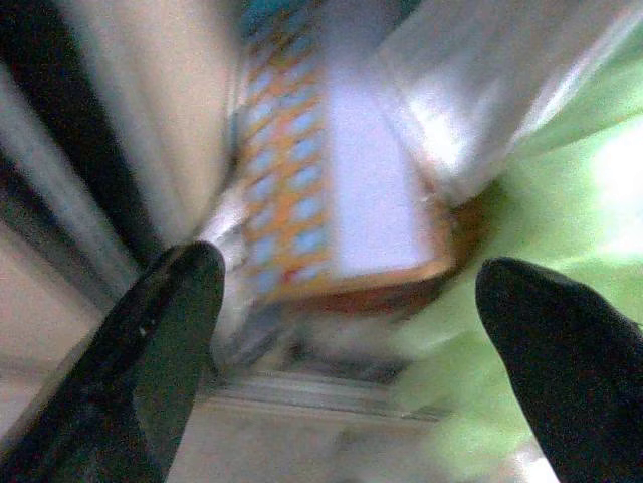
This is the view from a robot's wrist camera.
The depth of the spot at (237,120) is 0.478 meters.
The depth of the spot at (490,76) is 0.376 meters.
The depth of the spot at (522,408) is 0.085 meters.
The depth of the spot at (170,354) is 0.071 meters.
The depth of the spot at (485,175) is 0.385 meters.
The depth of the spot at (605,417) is 0.061 meters.
